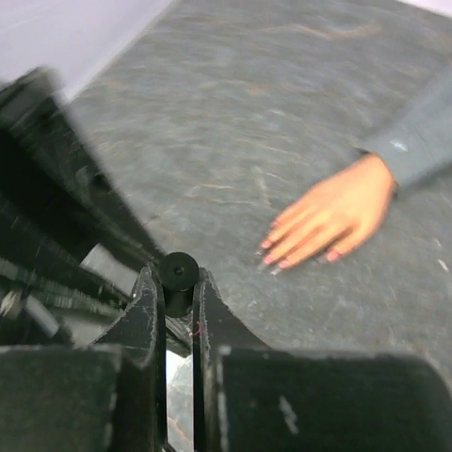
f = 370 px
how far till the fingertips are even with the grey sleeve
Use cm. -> 27.5 cm
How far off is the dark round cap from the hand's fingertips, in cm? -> 2.0 cm
